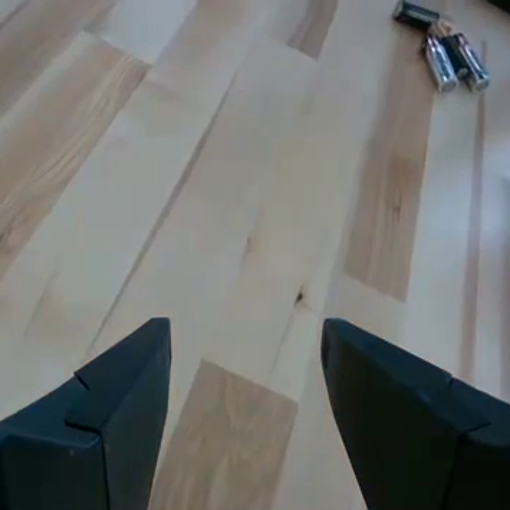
Distance the end effector must still advance to come level with the loose batteries at x=454, y=58 (millimeters)? Return JSON.

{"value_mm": 289}

What is the two-direction offset between the gripper axis and the loose batteries at x=454, y=58 (millimeters)? Return JSON. Positive means right and up.

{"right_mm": 179, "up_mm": 83}

